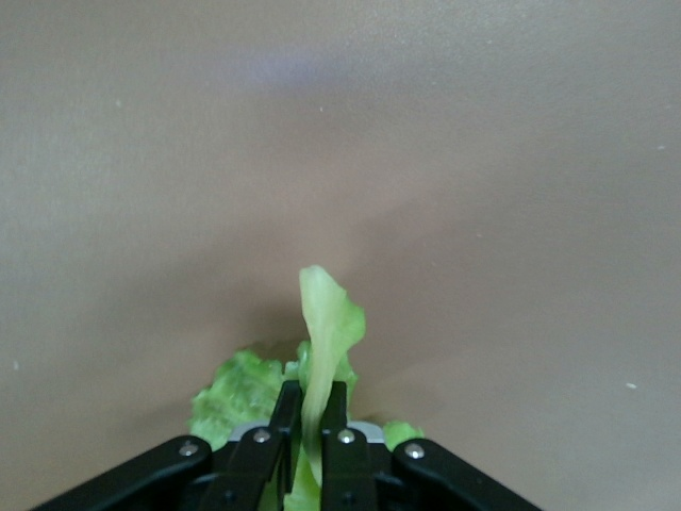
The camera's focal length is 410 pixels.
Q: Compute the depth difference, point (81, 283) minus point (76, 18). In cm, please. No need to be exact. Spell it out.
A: two centimetres
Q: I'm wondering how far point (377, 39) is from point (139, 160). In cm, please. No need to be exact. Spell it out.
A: nine centimetres
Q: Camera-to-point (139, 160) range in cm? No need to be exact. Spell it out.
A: fourteen centimetres
